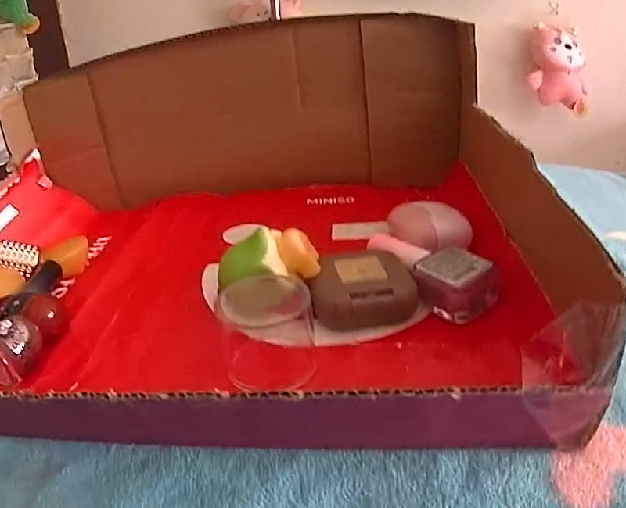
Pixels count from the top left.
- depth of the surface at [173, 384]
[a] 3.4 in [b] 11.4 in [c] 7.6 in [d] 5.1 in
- c
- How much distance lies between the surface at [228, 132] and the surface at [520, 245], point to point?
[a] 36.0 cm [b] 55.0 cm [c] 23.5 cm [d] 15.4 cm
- c
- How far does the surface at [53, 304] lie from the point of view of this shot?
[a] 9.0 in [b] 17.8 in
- a
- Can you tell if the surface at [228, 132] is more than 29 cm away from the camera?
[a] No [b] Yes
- b
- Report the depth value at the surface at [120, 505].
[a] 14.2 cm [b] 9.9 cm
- a
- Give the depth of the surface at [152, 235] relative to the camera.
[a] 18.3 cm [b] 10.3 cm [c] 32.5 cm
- c
